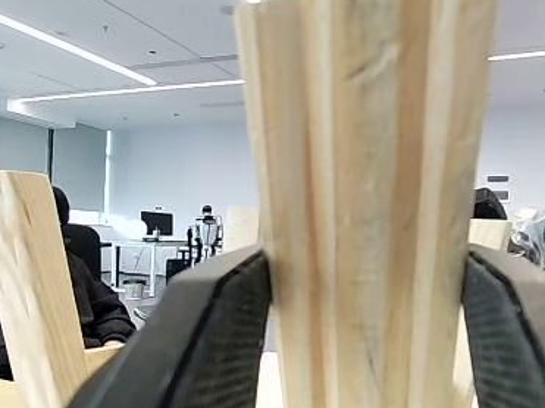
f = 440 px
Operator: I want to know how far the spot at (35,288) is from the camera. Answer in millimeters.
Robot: 220mm
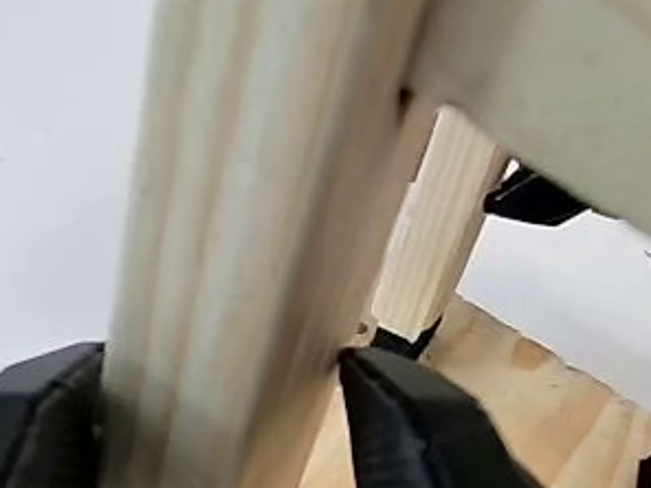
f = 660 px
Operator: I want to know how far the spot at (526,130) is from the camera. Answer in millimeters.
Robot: 74mm
